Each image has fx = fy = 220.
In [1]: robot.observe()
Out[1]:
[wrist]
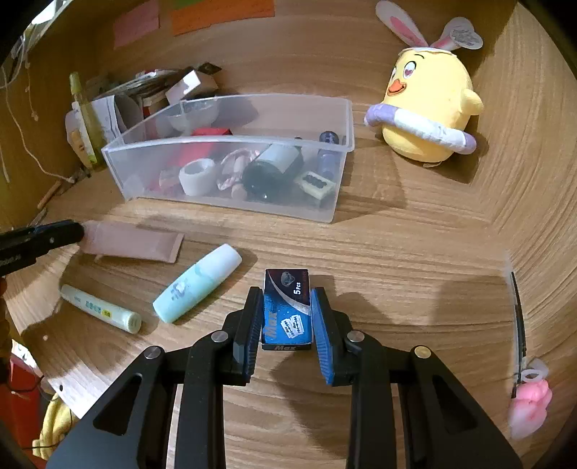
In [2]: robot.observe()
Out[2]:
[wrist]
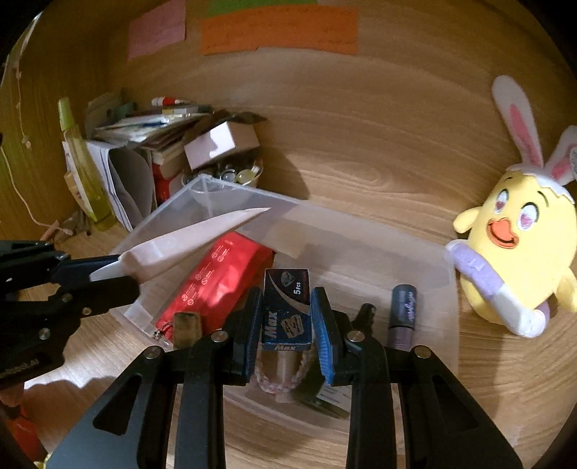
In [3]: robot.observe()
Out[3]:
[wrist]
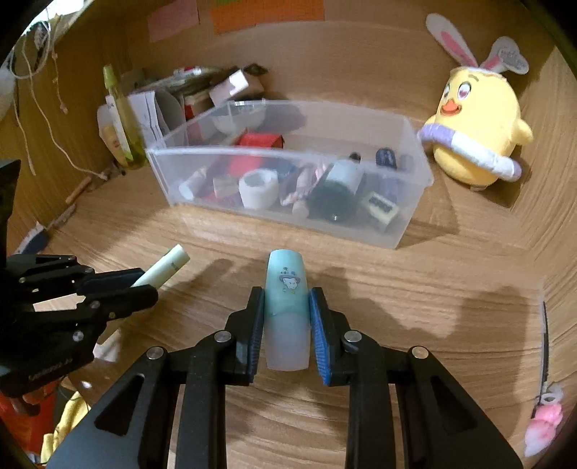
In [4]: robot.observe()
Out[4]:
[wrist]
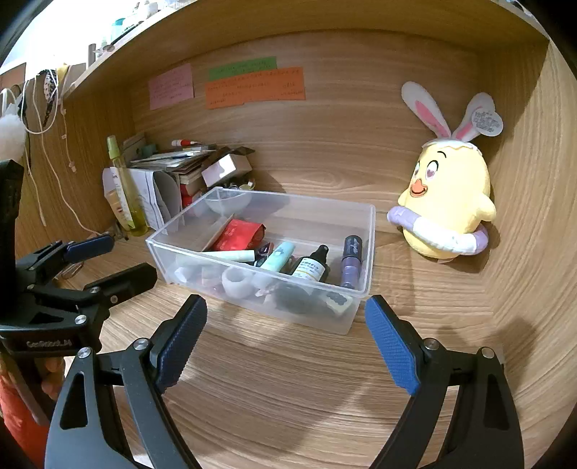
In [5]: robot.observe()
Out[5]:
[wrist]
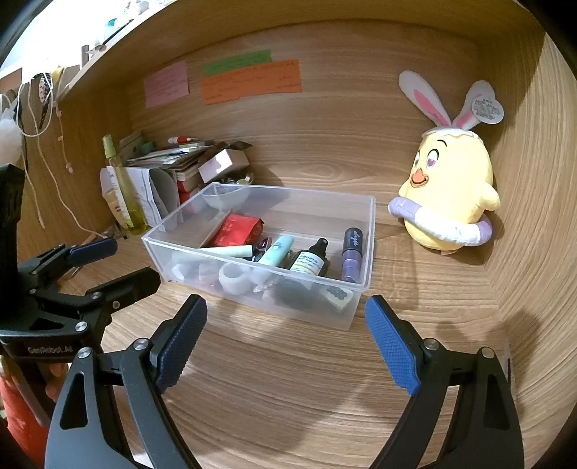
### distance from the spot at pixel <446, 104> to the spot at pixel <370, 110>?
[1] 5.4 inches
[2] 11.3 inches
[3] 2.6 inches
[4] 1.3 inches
1

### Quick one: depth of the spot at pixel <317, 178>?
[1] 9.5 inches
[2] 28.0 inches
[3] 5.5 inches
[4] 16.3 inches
4

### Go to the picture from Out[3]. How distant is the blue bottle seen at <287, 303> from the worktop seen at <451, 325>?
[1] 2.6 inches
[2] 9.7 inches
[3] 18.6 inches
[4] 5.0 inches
4

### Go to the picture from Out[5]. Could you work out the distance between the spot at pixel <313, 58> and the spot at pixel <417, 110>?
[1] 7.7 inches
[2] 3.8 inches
1

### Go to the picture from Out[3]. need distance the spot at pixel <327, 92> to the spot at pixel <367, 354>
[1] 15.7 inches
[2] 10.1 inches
1

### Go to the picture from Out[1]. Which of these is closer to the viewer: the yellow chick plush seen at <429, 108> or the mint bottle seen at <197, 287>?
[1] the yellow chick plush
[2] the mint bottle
2

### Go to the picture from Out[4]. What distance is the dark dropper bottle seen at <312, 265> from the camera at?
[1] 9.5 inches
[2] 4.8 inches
1

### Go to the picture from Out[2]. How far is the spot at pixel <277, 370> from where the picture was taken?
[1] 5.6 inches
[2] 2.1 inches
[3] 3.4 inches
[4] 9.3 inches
1

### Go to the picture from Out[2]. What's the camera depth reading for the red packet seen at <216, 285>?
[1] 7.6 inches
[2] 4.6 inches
1

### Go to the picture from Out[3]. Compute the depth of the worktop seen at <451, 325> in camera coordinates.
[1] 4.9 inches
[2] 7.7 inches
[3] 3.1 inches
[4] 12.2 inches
1

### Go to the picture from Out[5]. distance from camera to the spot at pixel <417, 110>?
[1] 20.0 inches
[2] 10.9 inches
2

